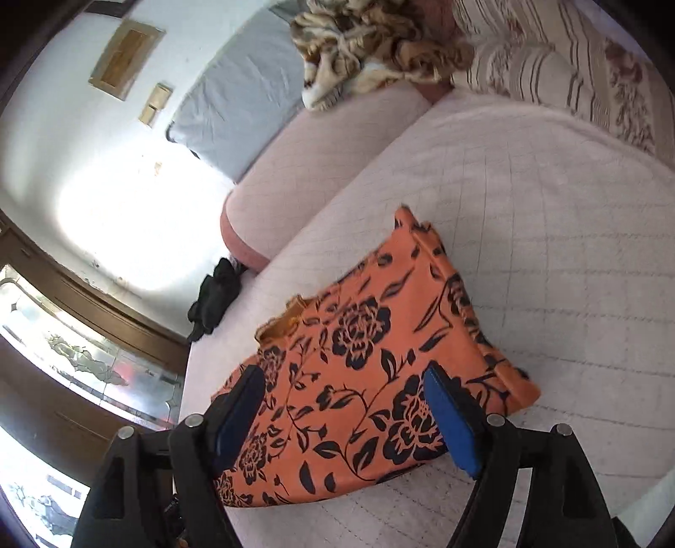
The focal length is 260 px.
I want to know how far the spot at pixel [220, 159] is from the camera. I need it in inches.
27.0 inches
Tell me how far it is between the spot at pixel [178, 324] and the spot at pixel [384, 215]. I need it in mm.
1402 millimeters
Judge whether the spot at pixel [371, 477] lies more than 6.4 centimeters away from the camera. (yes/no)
yes
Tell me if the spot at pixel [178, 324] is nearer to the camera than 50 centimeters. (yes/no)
no
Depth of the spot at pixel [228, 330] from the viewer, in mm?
639 millimeters
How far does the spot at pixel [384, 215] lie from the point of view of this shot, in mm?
378 millimeters
